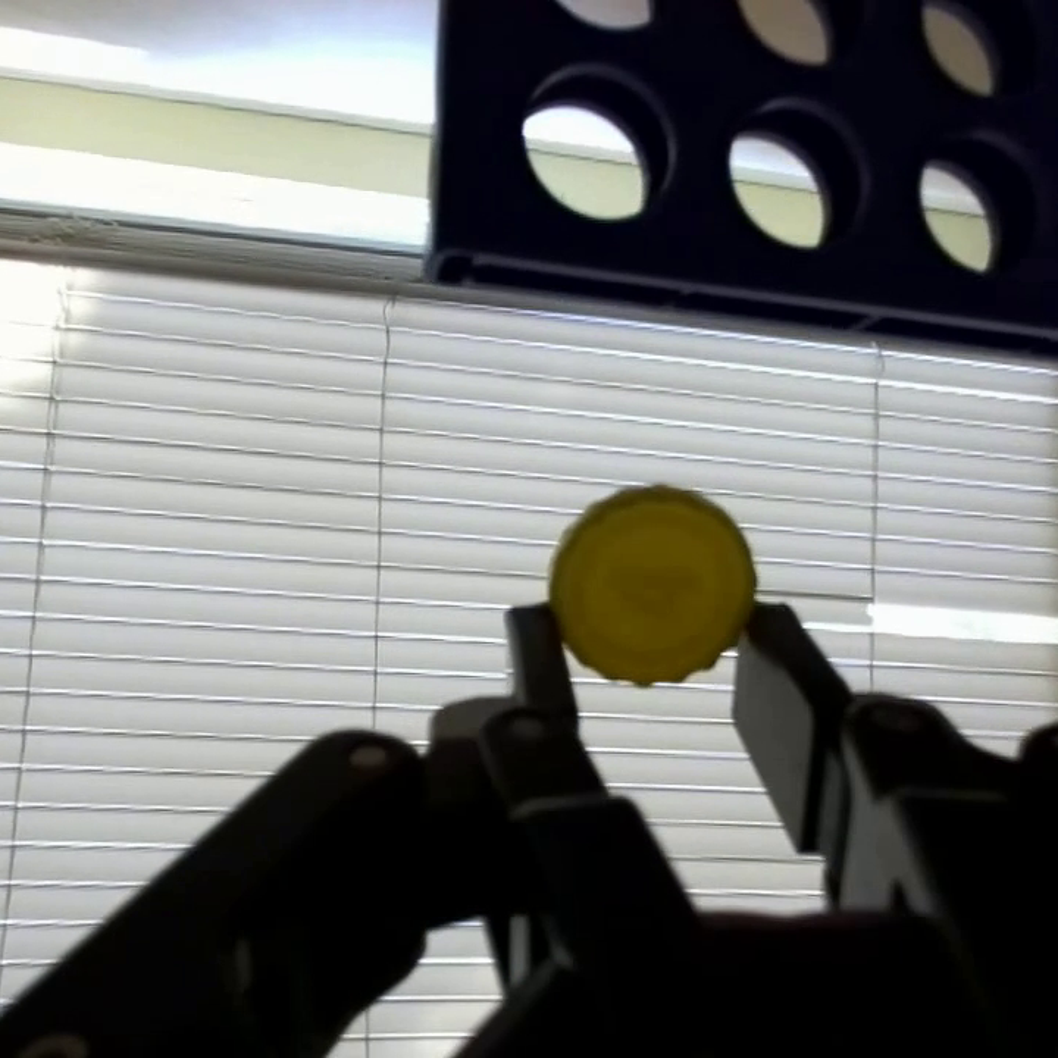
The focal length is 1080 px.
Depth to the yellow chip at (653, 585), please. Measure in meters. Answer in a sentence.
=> The distance between the lens and the yellow chip at (653, 585) is 0.157 meters.
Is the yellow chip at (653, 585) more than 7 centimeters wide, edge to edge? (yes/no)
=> no
